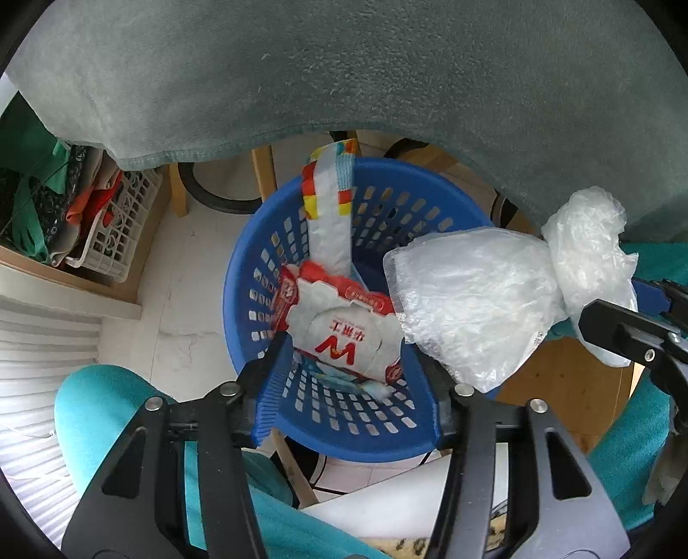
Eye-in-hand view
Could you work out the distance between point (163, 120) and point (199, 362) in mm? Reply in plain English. 535 mm or so.
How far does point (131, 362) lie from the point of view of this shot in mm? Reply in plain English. Roughly 469 mm.
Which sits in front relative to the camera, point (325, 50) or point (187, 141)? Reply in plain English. I'd say point (325, 50).
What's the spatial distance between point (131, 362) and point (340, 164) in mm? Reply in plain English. Looks like 668 mm.
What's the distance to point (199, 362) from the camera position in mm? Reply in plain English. Roughly 503 mm.
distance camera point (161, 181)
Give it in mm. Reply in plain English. That's 474 mm.
